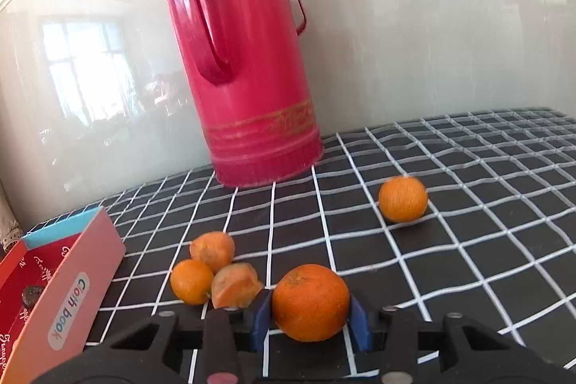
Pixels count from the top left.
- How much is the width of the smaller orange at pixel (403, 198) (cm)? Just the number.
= 3.8
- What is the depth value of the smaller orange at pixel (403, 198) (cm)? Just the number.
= 20.9
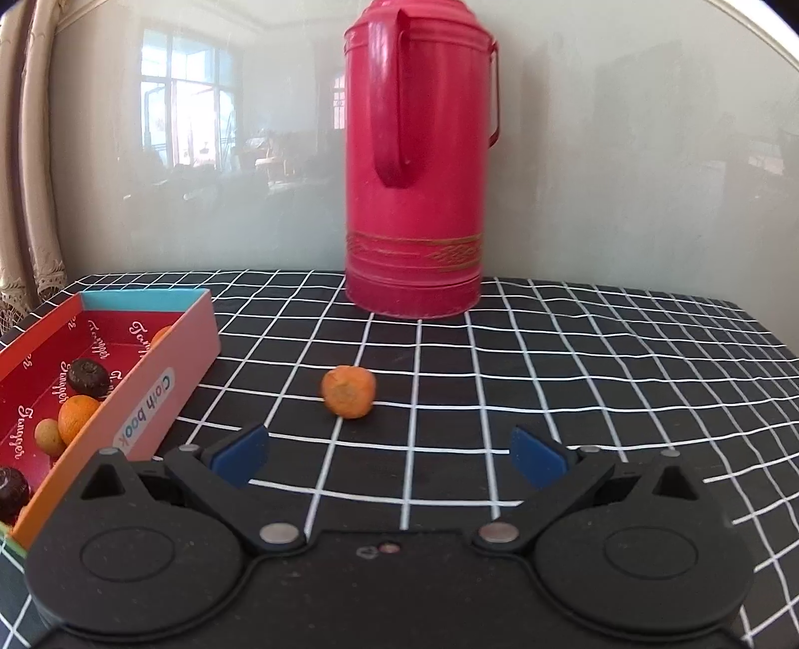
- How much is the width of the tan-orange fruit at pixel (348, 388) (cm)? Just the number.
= 3.3
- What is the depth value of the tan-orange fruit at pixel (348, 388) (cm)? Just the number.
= 21.7
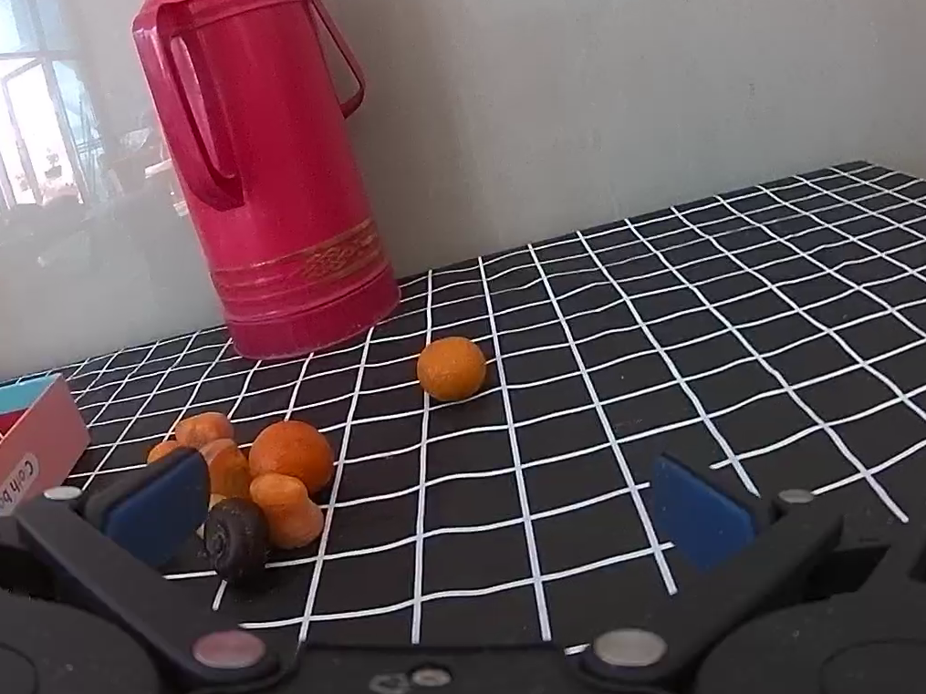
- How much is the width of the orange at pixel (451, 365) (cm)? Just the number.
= 3.8
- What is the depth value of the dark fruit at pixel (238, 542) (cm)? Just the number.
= 26.1
